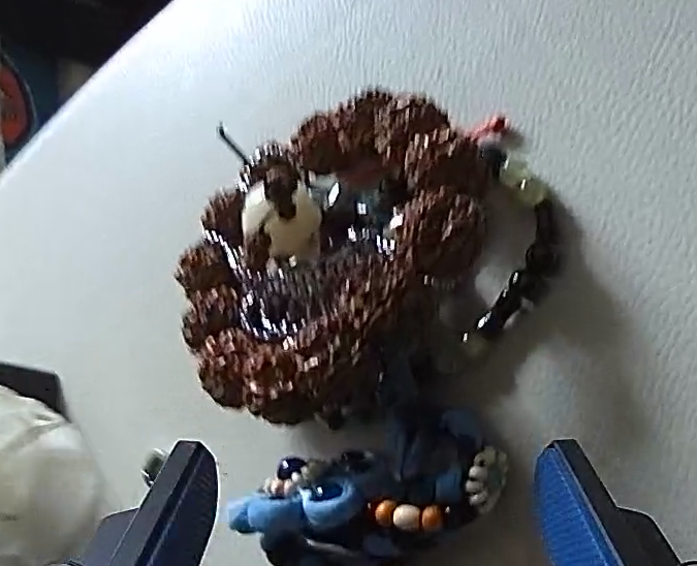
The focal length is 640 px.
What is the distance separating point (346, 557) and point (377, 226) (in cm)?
7.7

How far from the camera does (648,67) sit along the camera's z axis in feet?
0.447

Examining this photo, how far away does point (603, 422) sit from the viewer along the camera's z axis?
0.126 metres

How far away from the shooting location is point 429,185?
135 millimetres

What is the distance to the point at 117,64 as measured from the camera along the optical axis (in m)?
0.264

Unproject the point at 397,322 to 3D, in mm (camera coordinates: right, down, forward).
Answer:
(10, 8, 132)

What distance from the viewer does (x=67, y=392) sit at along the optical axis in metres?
0.226

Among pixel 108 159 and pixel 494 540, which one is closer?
pixel 494 540

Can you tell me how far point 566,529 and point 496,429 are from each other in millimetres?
47

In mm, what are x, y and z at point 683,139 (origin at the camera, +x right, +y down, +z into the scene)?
(76, -33, 128)

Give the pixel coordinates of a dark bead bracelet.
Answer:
(526, 274)

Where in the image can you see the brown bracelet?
(329, 263)

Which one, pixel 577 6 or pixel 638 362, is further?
pixel 577 6

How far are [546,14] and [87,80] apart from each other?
2.112 feet

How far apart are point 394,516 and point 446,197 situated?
67 millimetres

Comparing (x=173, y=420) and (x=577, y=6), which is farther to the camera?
(x=173, y=420)

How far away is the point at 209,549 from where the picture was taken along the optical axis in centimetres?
17.4

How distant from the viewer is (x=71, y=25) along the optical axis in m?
0.629

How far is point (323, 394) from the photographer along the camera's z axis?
0.135m
